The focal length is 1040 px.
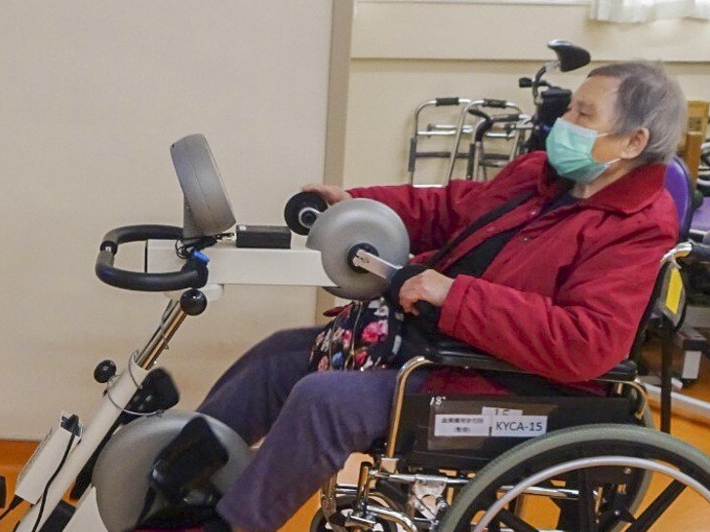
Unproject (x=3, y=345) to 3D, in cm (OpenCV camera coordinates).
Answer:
(-88, 20, 257)

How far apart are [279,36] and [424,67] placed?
5.48 ft

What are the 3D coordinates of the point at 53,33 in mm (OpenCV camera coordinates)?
(-699, -538, 2378)

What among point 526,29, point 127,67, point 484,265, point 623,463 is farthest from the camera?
point 526,29

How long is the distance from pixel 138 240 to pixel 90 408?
885 millimetres

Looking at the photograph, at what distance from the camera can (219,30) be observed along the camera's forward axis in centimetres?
238

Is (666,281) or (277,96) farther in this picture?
(277,96)

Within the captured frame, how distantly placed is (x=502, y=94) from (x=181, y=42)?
193 centimetres

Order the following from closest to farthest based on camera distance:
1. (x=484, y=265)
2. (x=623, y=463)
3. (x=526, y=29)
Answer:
(x=623, y=463)
(x=484, y=265)
(x=526, y=29)

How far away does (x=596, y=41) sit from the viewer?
4.00 m

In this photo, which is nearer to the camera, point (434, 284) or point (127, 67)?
point (434, 284)

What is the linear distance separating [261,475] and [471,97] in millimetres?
2574

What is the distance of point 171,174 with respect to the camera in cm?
247

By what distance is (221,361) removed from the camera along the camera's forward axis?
8.62 feet

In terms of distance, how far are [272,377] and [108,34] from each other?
92 centimetres

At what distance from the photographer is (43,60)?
2393 millimetres

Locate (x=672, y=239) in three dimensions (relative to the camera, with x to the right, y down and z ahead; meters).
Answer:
(0.55, -0.05, 1.81)

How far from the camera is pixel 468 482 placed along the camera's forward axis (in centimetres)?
171

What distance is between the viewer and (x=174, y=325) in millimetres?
1828

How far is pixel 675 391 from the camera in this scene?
3.36m

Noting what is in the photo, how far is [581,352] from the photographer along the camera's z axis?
1.67 meters

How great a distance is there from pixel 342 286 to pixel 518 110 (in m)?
2.32
